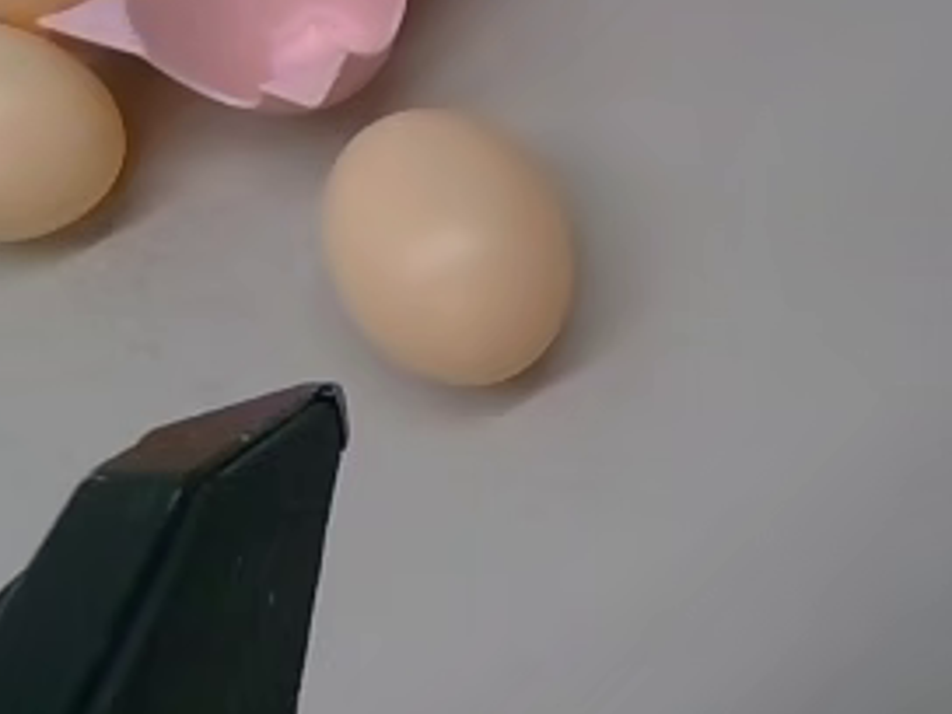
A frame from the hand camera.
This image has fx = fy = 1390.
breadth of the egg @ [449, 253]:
3.8 cm
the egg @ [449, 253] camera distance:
20.8 cm
